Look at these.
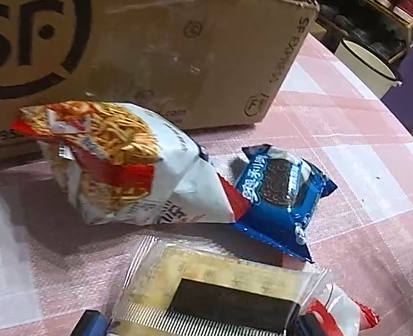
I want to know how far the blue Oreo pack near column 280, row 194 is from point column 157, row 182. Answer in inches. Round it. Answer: Approx. 4 in
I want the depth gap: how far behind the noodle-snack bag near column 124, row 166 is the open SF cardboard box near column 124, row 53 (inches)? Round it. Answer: Approx. 2 in
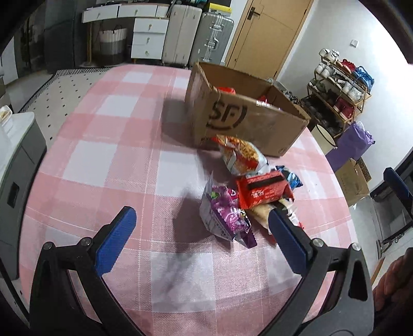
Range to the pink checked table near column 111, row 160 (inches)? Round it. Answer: Approx. 10 in
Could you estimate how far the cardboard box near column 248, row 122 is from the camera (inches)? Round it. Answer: Approx. 11 in
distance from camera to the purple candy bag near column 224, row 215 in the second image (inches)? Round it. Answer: Approx. 7 in
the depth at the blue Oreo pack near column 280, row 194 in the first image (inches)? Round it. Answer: Approx. 9 in
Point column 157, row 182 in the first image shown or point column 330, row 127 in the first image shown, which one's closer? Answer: Point column 157, row 182 in the first image shown
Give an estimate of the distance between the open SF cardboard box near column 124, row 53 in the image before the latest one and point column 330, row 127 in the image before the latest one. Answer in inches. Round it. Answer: Approx. 10 in
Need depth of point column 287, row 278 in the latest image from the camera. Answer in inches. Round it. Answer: Approx. 8 in
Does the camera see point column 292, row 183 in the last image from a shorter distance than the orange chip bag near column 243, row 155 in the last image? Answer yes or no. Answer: No
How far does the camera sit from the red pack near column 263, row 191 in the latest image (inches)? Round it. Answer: Approx. 9 in
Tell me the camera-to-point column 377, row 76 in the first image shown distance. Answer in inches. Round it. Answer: Approx. 52 in
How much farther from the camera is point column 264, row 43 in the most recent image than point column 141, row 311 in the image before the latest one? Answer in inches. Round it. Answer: 83 in
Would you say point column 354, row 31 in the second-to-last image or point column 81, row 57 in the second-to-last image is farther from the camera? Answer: Point column 354, row 31 in the second-to-last image
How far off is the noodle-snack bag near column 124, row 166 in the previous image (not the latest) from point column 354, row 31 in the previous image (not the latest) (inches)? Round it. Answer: Approx. 84 in
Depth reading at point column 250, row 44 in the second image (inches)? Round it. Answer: Approx. 90 in
